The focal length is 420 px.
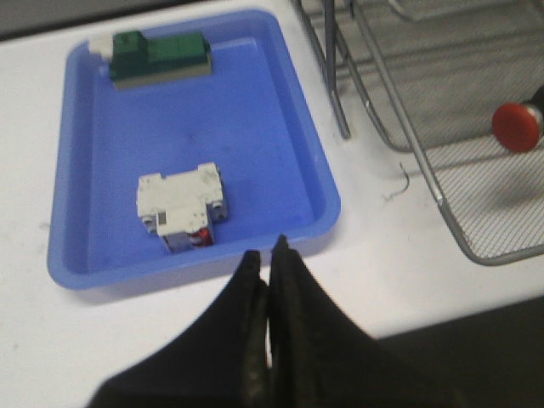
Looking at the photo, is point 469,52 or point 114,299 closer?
point 114,299

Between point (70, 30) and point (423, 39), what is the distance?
1.564 ft

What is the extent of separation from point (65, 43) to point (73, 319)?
1.286 ft

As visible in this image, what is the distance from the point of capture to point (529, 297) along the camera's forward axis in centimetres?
34.4

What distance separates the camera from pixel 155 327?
34.8 centimetres

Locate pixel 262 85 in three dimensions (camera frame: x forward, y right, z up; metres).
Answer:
(0.500, -0.013, 0.119)

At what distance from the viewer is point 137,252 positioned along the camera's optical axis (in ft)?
1.265

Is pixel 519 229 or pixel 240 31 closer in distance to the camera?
pixel 519 229

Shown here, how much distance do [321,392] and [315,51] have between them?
19.45 inches

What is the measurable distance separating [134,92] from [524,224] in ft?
1.441

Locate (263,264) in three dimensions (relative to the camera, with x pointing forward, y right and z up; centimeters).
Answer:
(36.8, -0.8, -7.0)

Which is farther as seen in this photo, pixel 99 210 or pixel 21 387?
pixel 99 210

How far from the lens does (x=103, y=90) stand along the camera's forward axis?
0.512 metres

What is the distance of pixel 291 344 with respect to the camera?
2.96 inches

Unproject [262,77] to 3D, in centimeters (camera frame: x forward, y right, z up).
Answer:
(50.7, -1.3, 13.0)

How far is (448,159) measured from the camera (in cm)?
42.5

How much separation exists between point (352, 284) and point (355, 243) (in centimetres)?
3.9

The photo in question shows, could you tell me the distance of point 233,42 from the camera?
542 millimetres

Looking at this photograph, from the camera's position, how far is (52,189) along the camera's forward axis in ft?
1.431

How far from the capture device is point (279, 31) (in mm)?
508

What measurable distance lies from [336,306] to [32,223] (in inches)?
16.16

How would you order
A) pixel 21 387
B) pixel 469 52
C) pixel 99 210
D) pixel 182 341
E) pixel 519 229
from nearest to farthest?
1. pixel 182 341
2. pixel 21 387
3. pixel 519 229
4. pixel 99 210
5. pixel 469 52

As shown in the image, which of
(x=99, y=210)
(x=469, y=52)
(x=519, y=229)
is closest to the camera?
(x=519, y=229)
